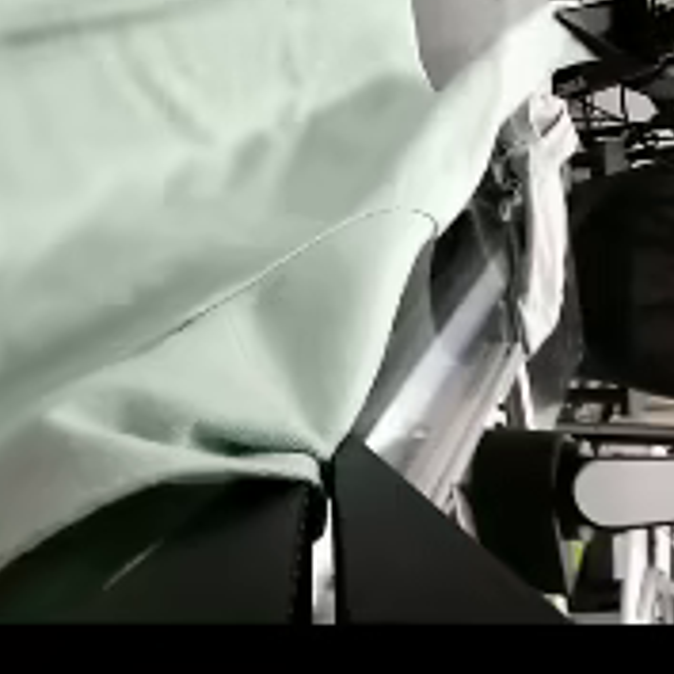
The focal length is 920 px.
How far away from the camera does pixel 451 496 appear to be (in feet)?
2.44

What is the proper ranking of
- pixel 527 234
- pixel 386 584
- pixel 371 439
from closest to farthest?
1. pixel 386 584
2. pixel 371 439
3. pixel 527 234

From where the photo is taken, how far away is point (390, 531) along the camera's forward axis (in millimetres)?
129

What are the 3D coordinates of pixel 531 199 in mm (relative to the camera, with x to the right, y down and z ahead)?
(195, -138, 922)

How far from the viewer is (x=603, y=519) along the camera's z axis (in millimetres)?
732

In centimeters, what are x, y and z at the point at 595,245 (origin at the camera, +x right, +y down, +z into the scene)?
(49.4, -17.5, 175.6)

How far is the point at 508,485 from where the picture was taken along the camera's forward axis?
763 mm

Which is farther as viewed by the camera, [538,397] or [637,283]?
[637,283]

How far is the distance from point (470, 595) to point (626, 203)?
5.600 feet

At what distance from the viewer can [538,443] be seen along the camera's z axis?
2.535 feet

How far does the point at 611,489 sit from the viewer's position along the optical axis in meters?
0.74

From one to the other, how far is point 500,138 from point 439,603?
0.83 meters

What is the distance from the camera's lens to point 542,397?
107.2cm

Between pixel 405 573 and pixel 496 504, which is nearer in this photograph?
pixel 405 573

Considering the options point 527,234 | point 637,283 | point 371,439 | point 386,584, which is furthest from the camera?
point 637,283

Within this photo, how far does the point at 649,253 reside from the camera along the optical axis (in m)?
1.71

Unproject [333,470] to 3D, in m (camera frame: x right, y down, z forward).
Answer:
(-0.001, 0.022, 0.151)

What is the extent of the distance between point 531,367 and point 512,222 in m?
0.18

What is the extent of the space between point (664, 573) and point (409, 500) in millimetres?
1820

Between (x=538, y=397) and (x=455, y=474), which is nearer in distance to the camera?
(x=455, y=474)

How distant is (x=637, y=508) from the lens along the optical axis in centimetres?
73.1

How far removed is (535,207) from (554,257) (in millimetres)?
103

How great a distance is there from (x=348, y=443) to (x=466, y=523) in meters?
0.64
